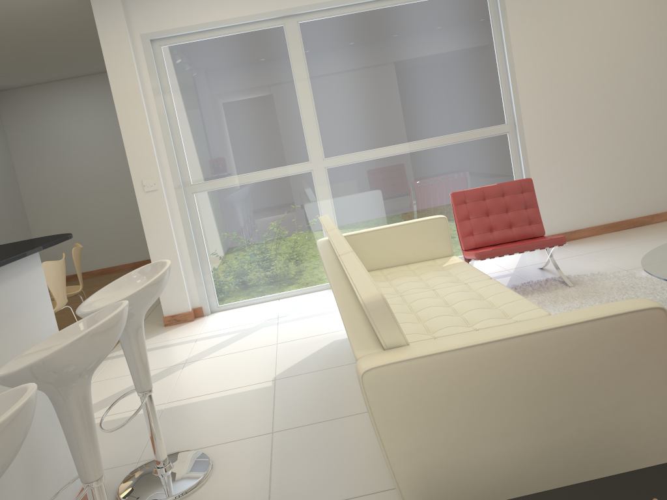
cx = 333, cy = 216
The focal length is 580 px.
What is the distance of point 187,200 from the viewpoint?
5.53 meters

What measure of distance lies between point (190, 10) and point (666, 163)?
490 centimetres

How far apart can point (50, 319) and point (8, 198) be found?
23.9ft

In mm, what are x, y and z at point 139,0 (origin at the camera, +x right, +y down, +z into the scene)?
(-1762, -1956, 5243)

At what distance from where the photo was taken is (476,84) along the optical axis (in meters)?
5.64

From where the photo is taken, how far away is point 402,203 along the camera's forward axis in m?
5.71

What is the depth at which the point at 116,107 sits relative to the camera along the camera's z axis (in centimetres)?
524

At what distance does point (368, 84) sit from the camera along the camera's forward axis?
5558 mm

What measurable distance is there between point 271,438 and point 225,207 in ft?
9.83

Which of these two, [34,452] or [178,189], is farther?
[178,189]

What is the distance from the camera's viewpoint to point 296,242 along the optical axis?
567cm

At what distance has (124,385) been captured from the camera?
410cm

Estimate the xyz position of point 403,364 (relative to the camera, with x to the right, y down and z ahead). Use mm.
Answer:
(208, 441, 1715)

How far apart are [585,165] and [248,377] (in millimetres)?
3966

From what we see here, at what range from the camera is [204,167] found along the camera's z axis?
552 centimetres

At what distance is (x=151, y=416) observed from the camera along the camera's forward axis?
266 centimetres

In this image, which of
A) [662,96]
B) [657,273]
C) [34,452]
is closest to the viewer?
[34,452]

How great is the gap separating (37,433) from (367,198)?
151 inches

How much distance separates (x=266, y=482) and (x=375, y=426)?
1.07 m

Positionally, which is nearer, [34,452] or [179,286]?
[34,452]

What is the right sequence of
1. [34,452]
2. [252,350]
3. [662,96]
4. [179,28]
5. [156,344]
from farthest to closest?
1. [662,96]
2. [179,28]
3. [156,344]
4. [252,350]
5. [34,452]

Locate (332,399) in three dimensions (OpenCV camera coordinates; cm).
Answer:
(-1, 103, 325)

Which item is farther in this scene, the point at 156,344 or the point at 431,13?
the point at 431,13
